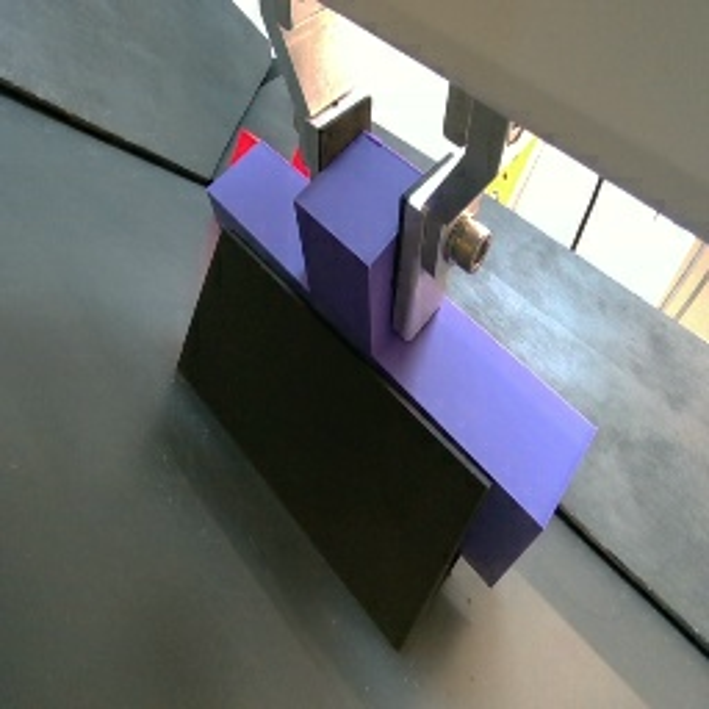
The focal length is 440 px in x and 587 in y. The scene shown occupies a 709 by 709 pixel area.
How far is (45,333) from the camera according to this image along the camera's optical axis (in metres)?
0.149

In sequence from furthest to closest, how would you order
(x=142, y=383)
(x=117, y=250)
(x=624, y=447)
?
(x=624, y=447) → (x=117, y=250) → (x=142, y=383)

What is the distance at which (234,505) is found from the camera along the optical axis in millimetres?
139

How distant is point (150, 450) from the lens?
0.137 m

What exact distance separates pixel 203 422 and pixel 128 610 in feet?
0.236

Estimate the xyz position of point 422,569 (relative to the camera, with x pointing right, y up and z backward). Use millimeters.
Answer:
(23, -48, -129)

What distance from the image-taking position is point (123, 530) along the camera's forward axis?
0.360ft

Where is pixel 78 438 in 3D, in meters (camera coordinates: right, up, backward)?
(-0.077, -0.018, -0.123)

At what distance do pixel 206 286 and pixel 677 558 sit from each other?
0.335 meters

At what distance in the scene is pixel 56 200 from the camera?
0.237 meters

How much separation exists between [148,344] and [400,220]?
0.119 meters

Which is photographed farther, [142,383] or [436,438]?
[142,383]

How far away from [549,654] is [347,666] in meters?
0.106

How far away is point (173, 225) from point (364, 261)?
0.249 m

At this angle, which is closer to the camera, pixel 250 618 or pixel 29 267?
pixel 250 618

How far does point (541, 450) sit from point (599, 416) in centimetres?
26.4

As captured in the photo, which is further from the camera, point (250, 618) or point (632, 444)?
point (632, 444)

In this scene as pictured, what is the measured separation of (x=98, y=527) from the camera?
0.107 meters

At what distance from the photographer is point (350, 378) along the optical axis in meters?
0.142

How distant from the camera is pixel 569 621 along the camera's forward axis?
208mm

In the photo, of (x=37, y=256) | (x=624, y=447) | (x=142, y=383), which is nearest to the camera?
(x=142, y=383)

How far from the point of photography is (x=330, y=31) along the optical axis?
12.1cm

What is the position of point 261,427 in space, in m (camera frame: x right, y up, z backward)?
(-0.031, -0.019, -0.160)
